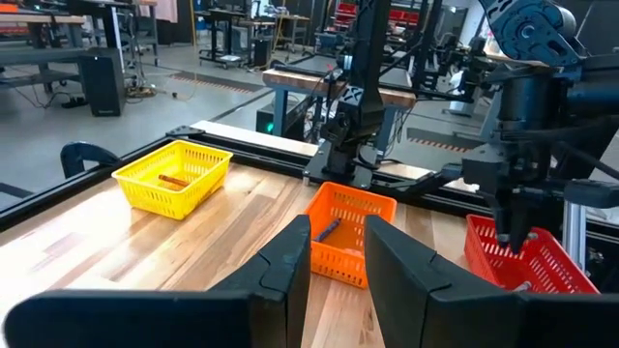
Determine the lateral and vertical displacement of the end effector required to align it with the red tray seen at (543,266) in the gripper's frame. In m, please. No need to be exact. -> right 0.30 meters, then down 0.20 meters
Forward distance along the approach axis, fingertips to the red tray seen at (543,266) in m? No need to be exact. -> roughly 0.25 meters
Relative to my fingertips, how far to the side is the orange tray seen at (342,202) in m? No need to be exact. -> right 0.04 meters
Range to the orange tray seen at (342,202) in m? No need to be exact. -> roughly 0.49 meters
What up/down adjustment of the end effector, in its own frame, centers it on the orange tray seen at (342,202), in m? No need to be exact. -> down 0.15 meters
